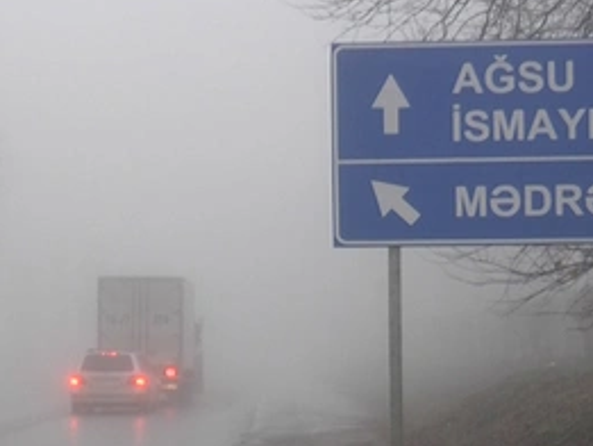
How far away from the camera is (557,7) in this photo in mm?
15165

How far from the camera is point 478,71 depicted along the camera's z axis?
1178cm

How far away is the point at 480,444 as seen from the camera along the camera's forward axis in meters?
21.7

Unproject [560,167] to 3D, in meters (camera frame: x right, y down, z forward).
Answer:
(2.02, -0.42, 11.79)

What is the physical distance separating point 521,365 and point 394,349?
112 ft

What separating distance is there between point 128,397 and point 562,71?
27.2 m

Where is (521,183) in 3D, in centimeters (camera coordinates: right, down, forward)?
(173, -30, 1178)

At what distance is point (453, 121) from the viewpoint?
38.7ft

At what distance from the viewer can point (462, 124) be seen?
464 inches

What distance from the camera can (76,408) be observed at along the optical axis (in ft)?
124

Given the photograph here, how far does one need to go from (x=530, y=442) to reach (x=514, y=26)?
609 cm

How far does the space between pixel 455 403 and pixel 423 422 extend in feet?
8.94

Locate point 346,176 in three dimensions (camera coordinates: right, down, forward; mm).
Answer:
(385, -361, 11770)

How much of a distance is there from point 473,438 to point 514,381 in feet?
28.7

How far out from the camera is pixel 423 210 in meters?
11.8

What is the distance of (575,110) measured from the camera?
464 inches

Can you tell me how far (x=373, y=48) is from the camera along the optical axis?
11.7m
